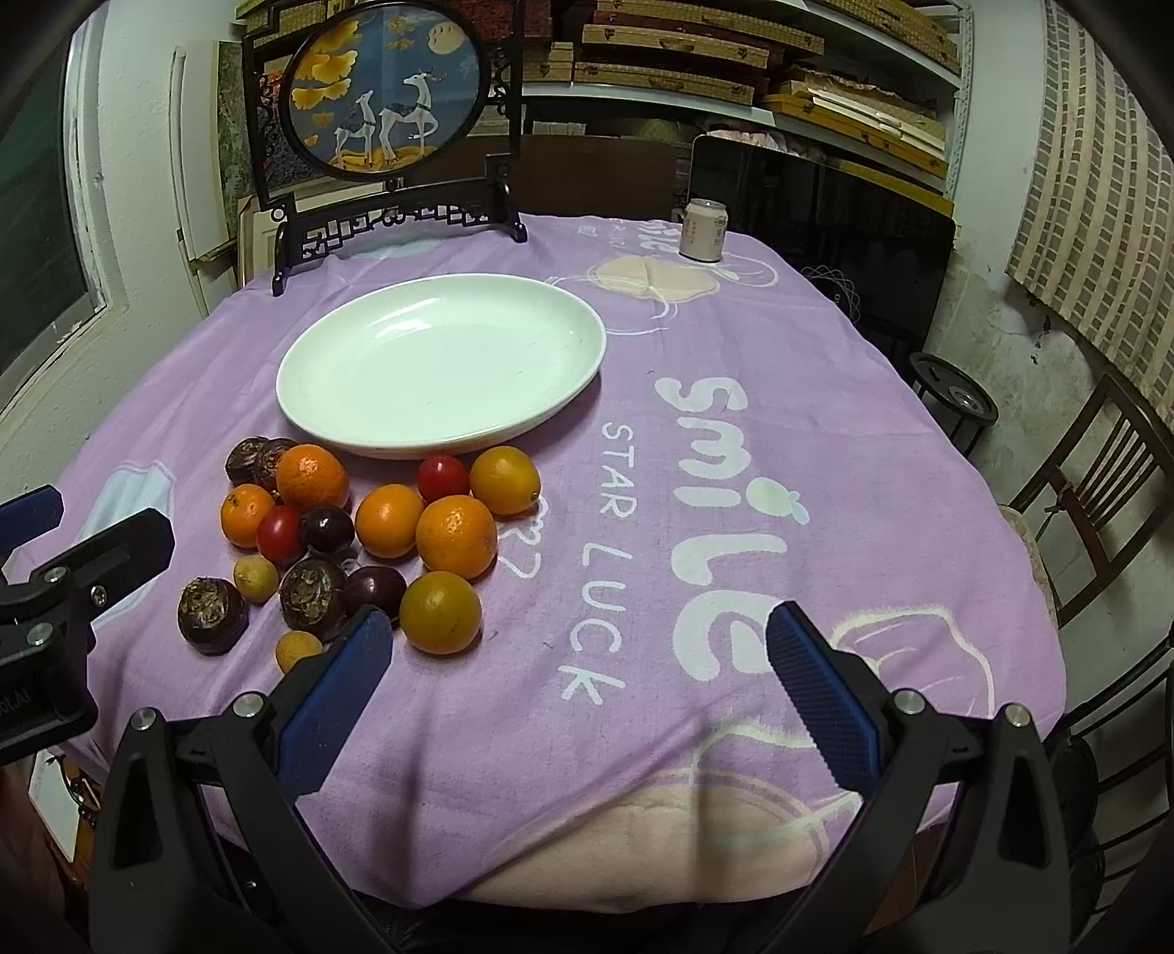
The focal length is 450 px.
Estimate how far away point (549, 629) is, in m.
0.198
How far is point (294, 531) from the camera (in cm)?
20.0
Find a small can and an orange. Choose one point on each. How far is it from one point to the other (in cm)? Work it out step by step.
Small can: at (703, 236), depth ≈ 56.3 cm
Orange: at (458, 531), depth ≈ 19.8 cm
Gap in the image plane ≈ 43.6 cm
Depth gap = 56.3 − 19.8 = 36.5 cm
Total distance = √(gap in the image plane² + depth gap²) = √(43.6² + 36.5²) = 56.9 cm
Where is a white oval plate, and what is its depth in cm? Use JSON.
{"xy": [446, 362], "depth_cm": 33.9}
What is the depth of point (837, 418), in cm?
32.3
